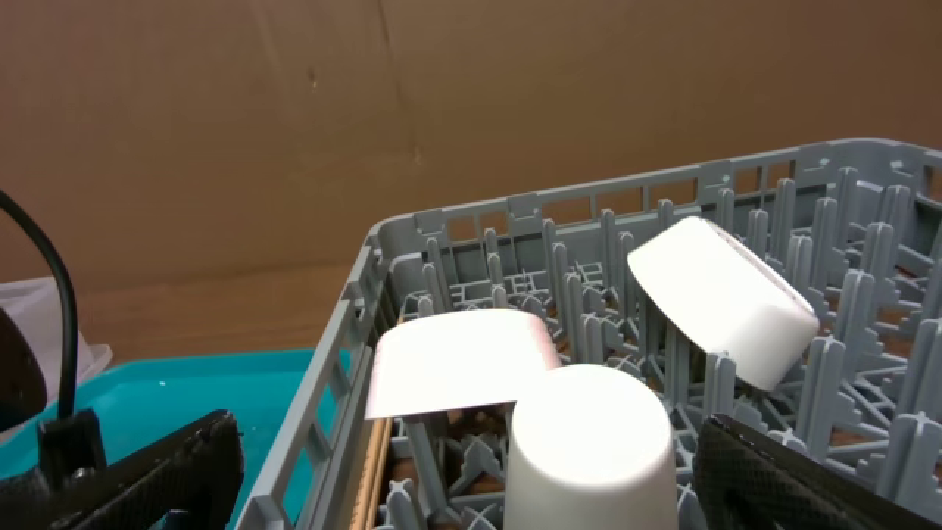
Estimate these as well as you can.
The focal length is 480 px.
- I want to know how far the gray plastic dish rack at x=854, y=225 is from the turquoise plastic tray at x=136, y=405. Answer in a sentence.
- Taking depth into account, the gray plastic dish rack at x=854, y=225 and the turquoise plastic tray at x=136, y=405 are 68.5 centimetres apart.
